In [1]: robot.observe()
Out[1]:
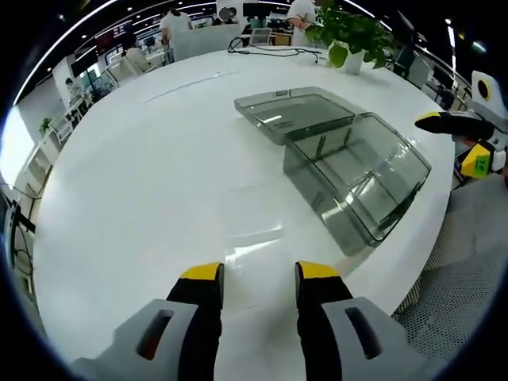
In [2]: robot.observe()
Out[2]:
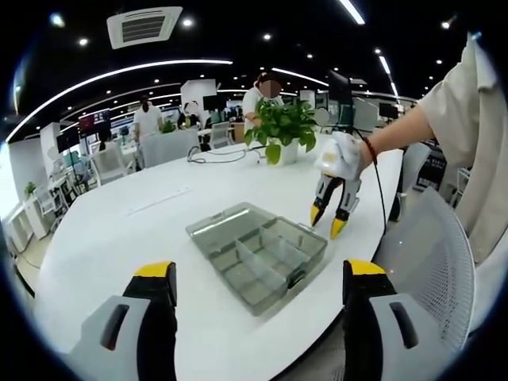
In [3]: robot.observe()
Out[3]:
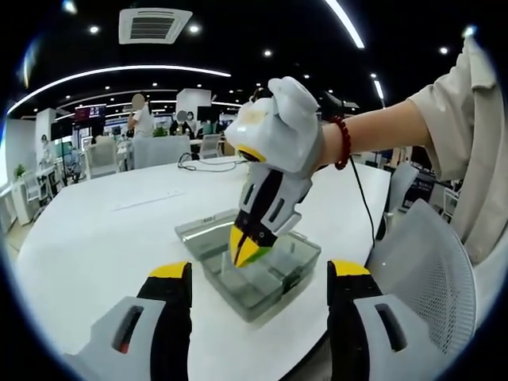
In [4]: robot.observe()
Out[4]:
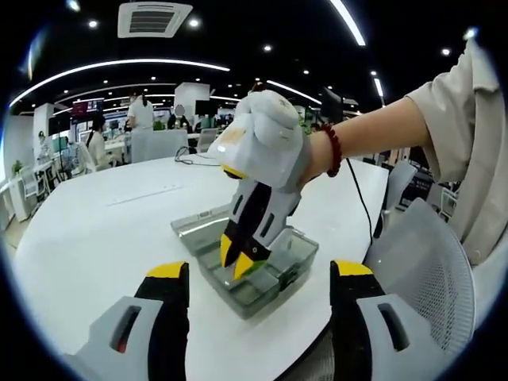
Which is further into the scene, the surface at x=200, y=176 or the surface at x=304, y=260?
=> I'd go with the surface at x=200, y=176.
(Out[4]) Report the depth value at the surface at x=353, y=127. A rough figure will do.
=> 6 inches.
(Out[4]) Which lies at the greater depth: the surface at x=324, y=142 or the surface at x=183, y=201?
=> The surface at x=183, y=201.
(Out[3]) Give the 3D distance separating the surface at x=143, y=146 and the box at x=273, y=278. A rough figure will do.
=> Roughly 47 inches in a straight line.
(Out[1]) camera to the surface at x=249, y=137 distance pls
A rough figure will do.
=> 8 inches or so.
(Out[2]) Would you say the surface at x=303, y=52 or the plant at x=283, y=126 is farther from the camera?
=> Farther: the surface at x=303, y=52
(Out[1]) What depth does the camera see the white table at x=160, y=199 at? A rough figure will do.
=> About 6 inches.
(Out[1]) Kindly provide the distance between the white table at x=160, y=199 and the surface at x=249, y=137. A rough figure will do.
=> It comes to 5 inches.
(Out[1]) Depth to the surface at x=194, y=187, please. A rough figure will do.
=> It's about 7 inches away.
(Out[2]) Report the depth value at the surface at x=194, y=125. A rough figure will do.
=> 149 inches.
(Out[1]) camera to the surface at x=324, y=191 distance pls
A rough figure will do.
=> Looks like 5 inches.
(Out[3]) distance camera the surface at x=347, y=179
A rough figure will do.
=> It's roughly 35 inches from the lens.
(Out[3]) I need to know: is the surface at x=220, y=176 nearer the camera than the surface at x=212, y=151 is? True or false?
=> True
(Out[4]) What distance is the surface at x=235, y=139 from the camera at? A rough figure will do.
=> It's 5 inches away.
